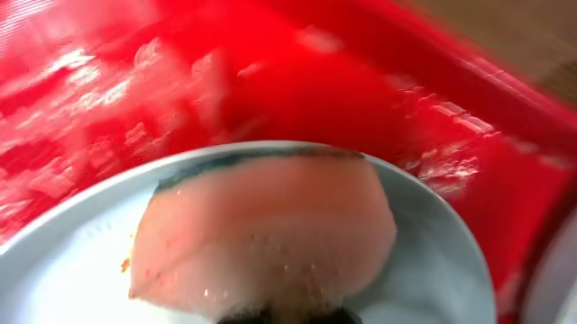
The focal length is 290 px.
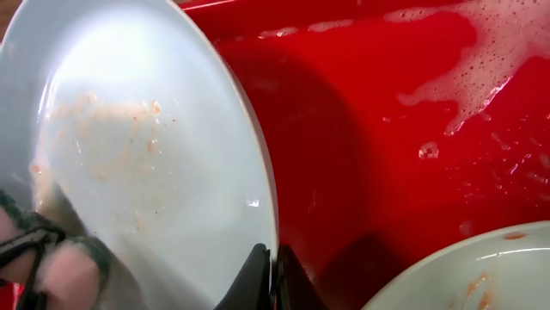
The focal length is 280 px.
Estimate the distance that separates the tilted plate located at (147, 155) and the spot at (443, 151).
0.132 metres.

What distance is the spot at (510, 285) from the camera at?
0.097 metres.

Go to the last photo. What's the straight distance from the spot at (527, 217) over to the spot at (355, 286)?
0.070 metres.

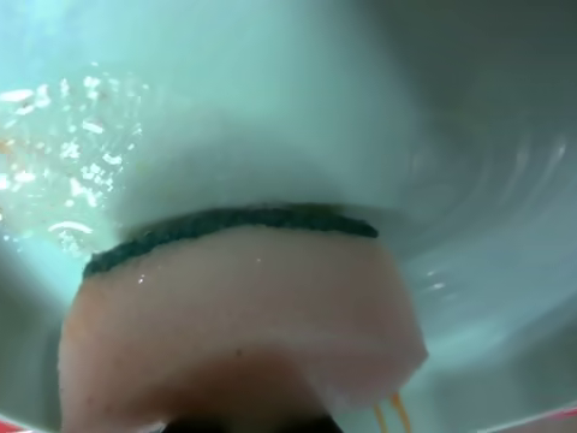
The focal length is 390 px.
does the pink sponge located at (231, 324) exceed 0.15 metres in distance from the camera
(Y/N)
N.

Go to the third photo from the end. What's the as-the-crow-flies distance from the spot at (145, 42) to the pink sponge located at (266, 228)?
0.063 metres.

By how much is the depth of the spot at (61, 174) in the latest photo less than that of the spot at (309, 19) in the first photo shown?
0.029 metres.

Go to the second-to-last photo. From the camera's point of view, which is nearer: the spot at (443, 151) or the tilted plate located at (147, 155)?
The spot at (443, 151).

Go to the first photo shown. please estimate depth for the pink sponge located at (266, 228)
0.065 metres.

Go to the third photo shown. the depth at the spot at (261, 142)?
0.065 metres.

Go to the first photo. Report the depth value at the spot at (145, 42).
0.082 metres.

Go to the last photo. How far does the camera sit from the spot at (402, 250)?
0.089 metres.

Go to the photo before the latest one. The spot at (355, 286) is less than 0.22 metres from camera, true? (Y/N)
Y.

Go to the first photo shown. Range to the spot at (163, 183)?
0.075 metres.

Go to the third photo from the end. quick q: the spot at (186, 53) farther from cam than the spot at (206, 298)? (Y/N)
Y.

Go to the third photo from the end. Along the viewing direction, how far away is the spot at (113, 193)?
0.076 metres.

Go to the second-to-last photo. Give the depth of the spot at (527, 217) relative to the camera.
0.104 metres.

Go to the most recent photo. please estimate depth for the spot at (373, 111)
0.065 metres.

